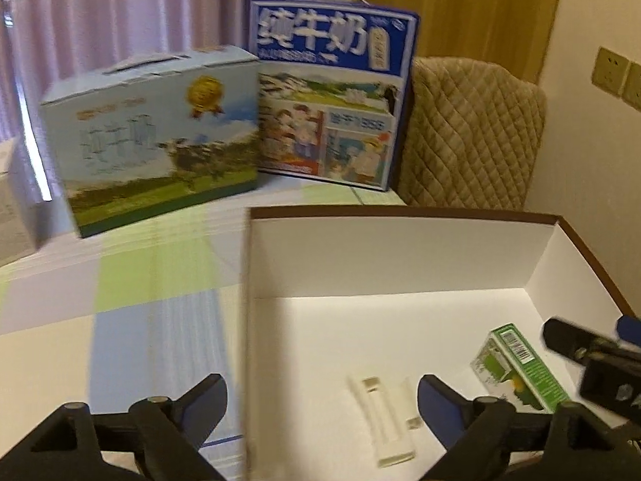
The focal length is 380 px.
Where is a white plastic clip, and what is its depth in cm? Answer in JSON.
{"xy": [389, 427], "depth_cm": 30.3}
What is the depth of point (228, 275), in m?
0.433
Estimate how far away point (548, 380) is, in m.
0.291
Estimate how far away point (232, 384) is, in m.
0.338
